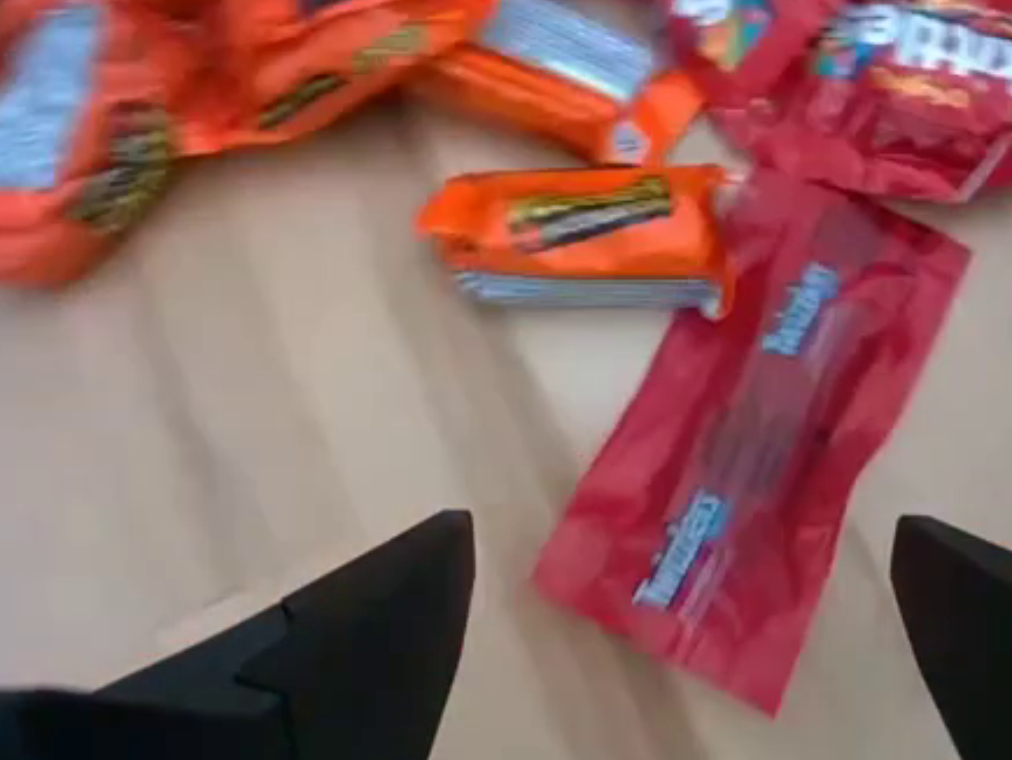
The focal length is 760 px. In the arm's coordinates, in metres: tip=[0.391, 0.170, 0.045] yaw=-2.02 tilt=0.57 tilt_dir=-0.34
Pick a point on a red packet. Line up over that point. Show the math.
Red packet: at (689, 553)
Going straight down, the gripper lands at: (684, 543)
Error right in the image ≈ 0.001 m
Error up in the image ≈ -0.002 m
Image right, in the arm's axes = (cos(yaw), sin(yaw)) = (cos(-2.02), sin(-2.02)) = (-0.434, -0.901)
Image up, in the arm's axes = (-sin(yaw), cos(yaw)) = (0.901, -0.434)
Move = error right * image right + error up * image up = 0.001 * (-0.434, -0.901) + (-0.002) * (0.901, -0.434) = (-0.002, 0.000) m
Target = tip + move = (0.391, 0.170) + (-0.002, 0.000) = (0.389, 0.170) m
Length of the move = sqrt((-0.002)^2 + 0.000^2) = 0.002 m
Already lined up (within 0.02 m)? 0.002 < 0.02, so yes
